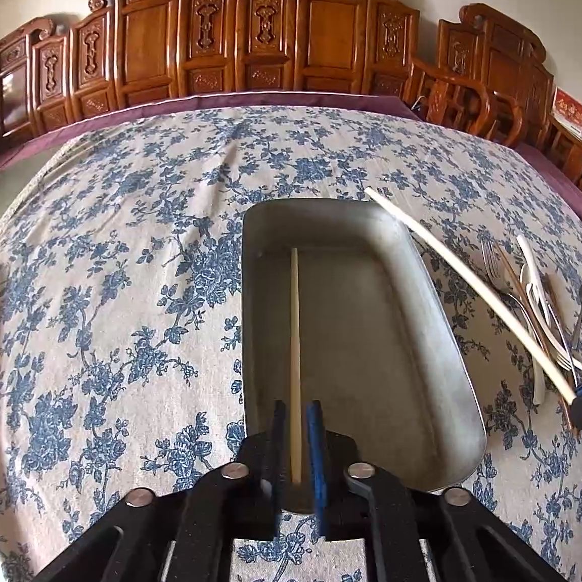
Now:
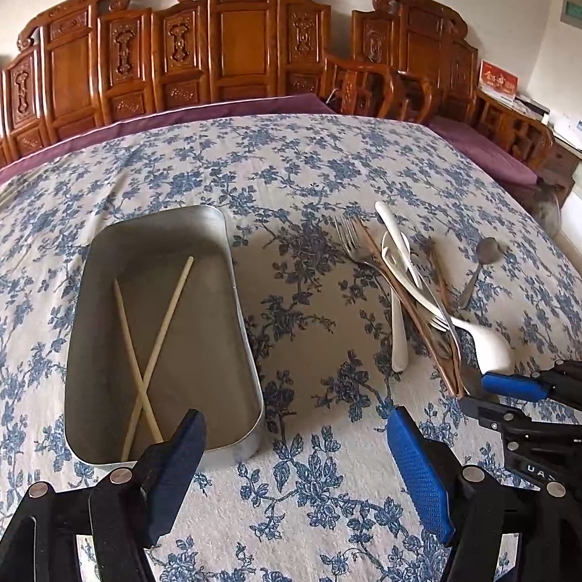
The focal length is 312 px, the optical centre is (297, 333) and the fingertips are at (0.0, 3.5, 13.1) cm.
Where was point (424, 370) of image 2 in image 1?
[552, 405]
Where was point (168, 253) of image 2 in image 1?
[312, 245]
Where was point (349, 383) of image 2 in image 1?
[503, 412]
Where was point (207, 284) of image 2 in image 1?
[364, 289]
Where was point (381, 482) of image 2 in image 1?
[521, 506]
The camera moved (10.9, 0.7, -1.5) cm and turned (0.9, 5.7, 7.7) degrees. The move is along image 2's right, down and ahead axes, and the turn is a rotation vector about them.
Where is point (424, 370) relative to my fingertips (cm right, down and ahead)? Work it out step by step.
Same point in image 1: (552, 405)
Lens distortion: too large to triangulate
Estimated depth: about 24.1 cm
Right of the camera: about 10.4 cm
Down from the camera: about 3.1 cm
Offset = (right, down, depth) - fingertips = (10.4, 3.1, 24.1) - (0.0, 3.5, 13.1) = (10.4, -0.4, 11.0) cm
Would closing now pinch that exact spot? no
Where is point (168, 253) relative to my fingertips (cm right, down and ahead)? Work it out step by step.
Same point in image 1: (312, 245)
Lens distortion: too large to triangulate
Estimated depth: about 27.7 cm
Right of the camera: about -12.6 cm
Down from the camera: about -7.8 cm
Offset = (right, down, depth) - fingertips = (-12.6, -7.8, 27.7) - (0.0, 3.5, 13.1) = (-12.6, -11.3, 14.6) cm
Would closing now pinch that exact spot? no
